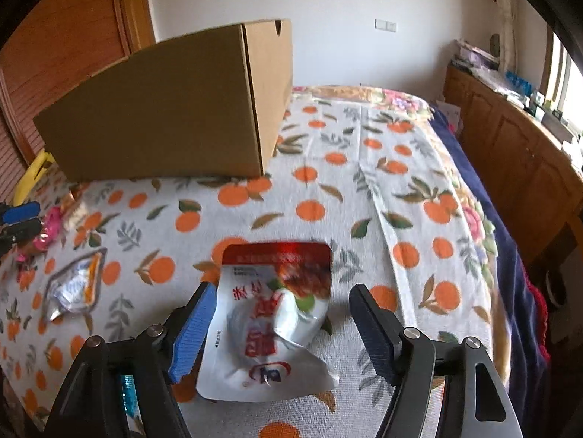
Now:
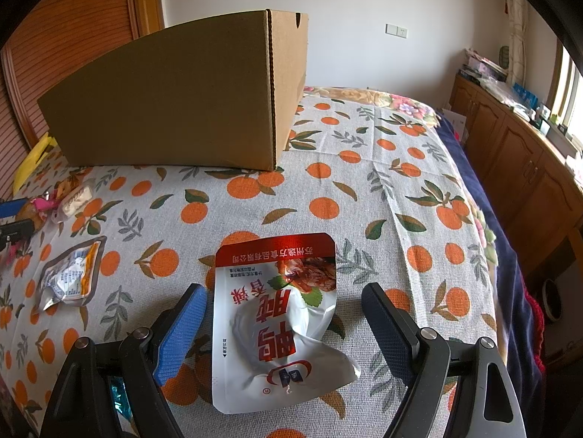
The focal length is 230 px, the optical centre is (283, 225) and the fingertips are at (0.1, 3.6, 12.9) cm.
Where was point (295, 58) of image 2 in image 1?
[277, 65]
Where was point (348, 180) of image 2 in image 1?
[334, 182]
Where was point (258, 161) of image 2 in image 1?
[246, 169]
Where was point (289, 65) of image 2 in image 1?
[271, 73]
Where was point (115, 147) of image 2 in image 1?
[111, 162]
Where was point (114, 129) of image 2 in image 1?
[109, 146]
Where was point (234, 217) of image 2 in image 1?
[225, 224]
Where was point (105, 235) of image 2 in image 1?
[106, 246]
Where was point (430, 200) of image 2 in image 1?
[417, 196]
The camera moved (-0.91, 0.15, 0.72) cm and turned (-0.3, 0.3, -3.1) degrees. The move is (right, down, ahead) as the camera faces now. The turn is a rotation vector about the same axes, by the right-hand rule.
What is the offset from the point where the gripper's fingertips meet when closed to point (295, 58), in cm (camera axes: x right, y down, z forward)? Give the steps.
Match in image 1: (277, 65)
Lens distortion: too large to triangulate
Depth by eye ≈ 17.6 cm
Right of the camera ≈ 1.1 cm
Down from the camera ≈ -15.8 cm
Offset = (right, down, depth) − fingertips = (1.1, -15.8, 17.6) − (0.1, 3.6, 12.9) = (1.0, -19.4, 4.7) cm
Would closing now pinch that exact spot? no
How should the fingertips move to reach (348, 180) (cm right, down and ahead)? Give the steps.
Match in image 1: (334, 182)
Lens distortion: too large to triangulate
Depth by eye ≈ 17.3 cm
Right of the camera ≈ 5.1 cm
Down from the camera ≈ -3.5 cm
Offset = (right, down, depth) − fingertips = (5.1, -3.5, 17.3) − (0.1, 3.6, 12.9) = (5.0, -7.1, 4.4) cm
Would closing now pinch that exact spot? no
